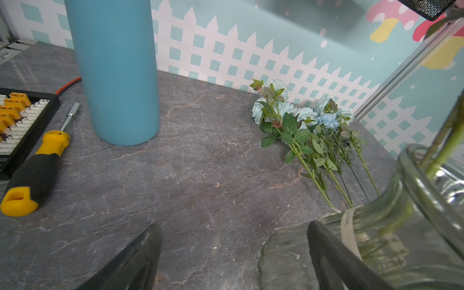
[INFO] the blue vase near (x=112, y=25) along-axis distance ahead of gripper: 5.2 inches
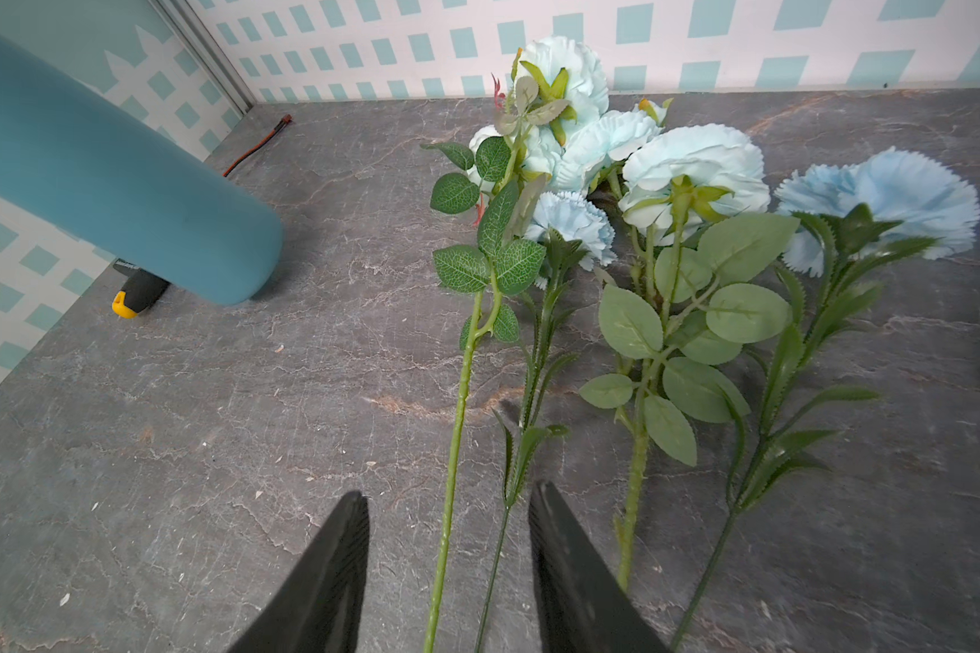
[INFO] the green stem near (x=505, y=504) along-axis distance ahead of gripper: 2.9 inches
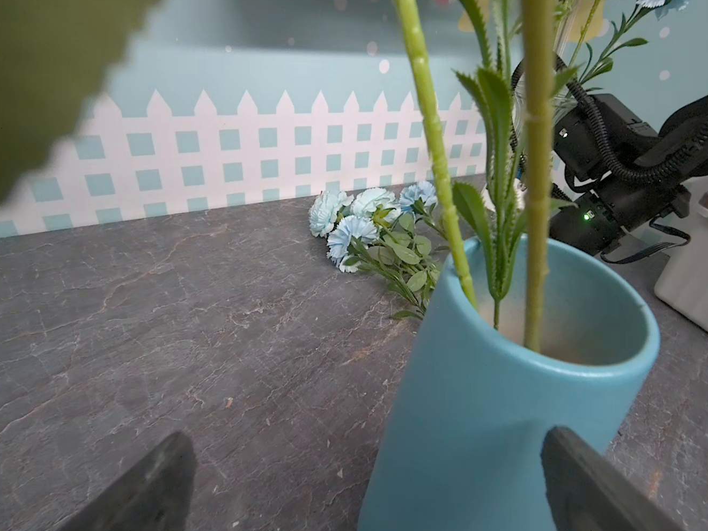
[INFO] the blue vase along-axis distance ahead of gripper: 0.6 inches
